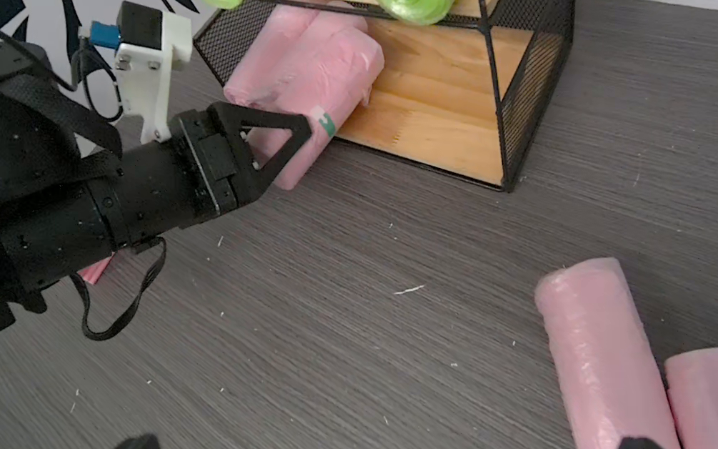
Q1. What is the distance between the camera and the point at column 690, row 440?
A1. 9.4 in

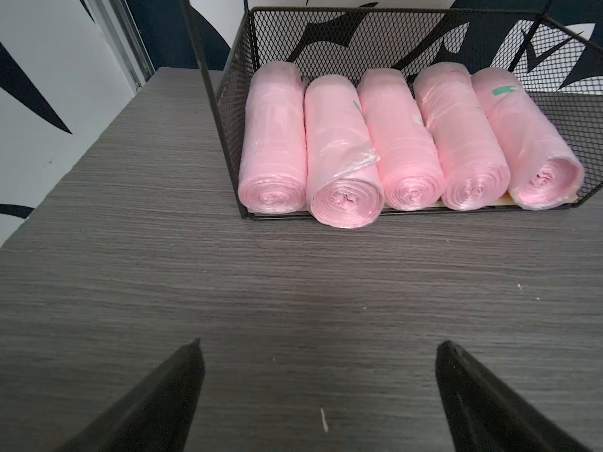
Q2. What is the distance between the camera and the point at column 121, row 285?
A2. 7.1 in

